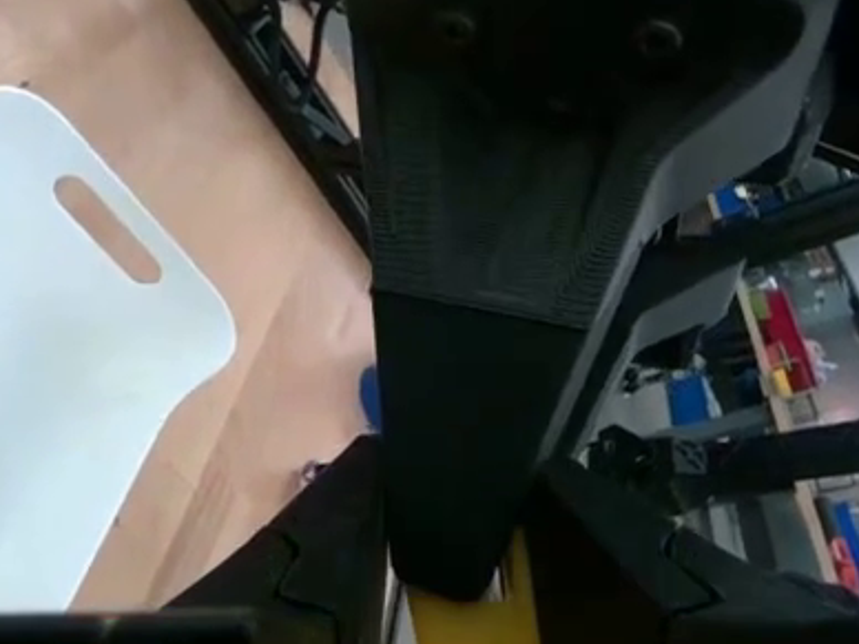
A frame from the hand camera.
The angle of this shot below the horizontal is 24 deg.
